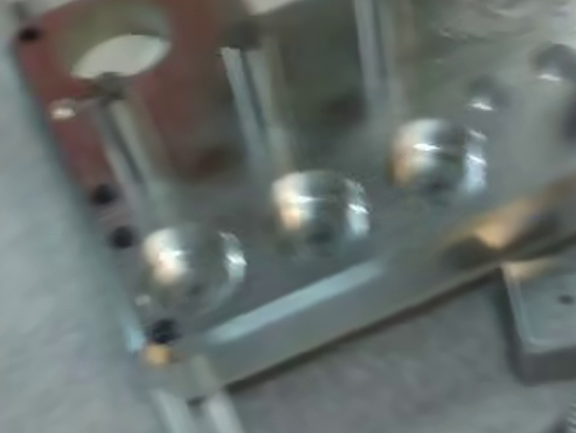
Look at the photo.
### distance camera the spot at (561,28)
About 43.5 centimetres

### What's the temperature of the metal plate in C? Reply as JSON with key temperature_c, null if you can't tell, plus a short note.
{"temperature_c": null, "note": "can't tell temperature from a photo"}

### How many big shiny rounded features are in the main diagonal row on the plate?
Three

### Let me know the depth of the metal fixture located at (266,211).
About 40.5 centimetres

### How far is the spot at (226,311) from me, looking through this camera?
About 38.4 centimetres

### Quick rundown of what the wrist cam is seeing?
A blurry, tilted view of a metal plate or block with shiny rounded features and dark holes along its left edge. Part of the upper left looks reddish, and the plate sits on a grey surface. A separate grey block is partly visible at the right edge.

